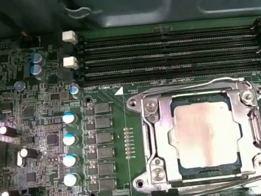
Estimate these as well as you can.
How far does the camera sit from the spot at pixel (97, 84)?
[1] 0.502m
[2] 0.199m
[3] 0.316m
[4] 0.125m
2
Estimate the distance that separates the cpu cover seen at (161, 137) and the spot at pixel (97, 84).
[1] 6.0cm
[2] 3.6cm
1
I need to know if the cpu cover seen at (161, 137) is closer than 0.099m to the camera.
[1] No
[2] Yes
1
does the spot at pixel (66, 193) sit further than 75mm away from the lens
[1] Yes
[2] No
1
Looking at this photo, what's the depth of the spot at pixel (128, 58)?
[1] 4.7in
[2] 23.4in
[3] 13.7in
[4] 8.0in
4
